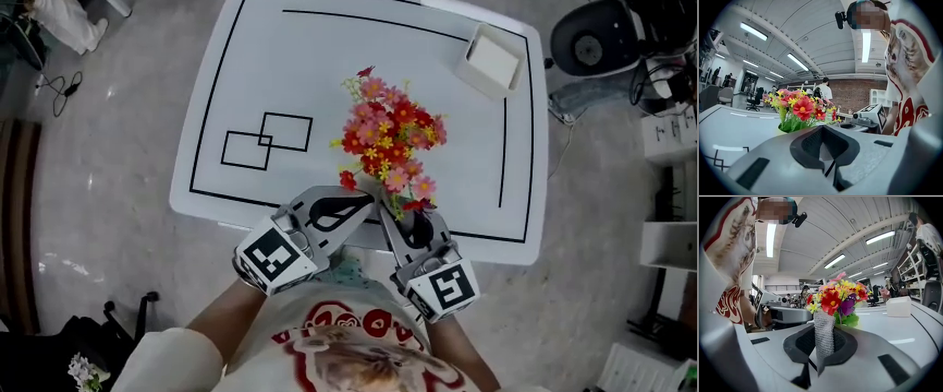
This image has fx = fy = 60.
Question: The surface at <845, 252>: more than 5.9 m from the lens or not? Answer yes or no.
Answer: no

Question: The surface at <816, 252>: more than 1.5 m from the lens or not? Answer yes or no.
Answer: yes

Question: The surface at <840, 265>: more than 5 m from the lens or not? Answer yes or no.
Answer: no

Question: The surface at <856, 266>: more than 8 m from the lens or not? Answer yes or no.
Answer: no

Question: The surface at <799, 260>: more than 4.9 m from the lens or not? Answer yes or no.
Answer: no

